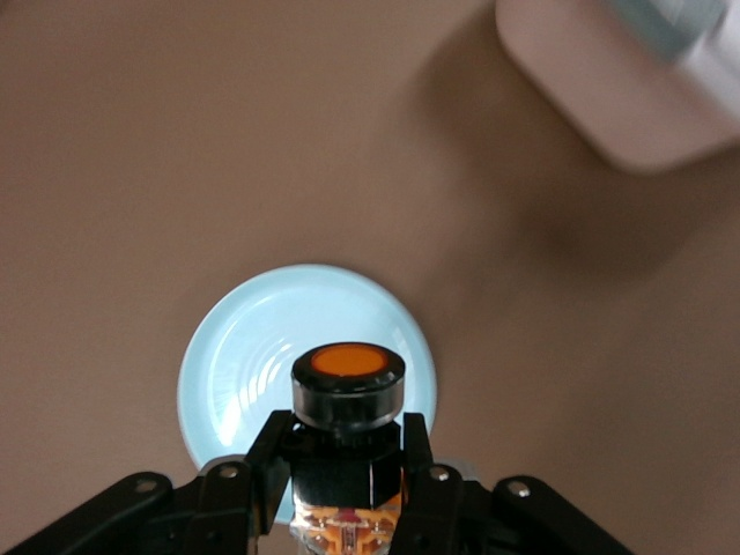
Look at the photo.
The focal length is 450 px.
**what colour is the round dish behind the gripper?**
The dish is light blue.

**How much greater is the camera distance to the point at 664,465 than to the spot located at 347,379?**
The point at 664,465 is farther by 22.0 centimetres.

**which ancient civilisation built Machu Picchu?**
The Inca

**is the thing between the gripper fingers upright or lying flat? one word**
Upright

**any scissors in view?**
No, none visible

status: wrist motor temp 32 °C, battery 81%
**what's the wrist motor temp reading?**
32 °C

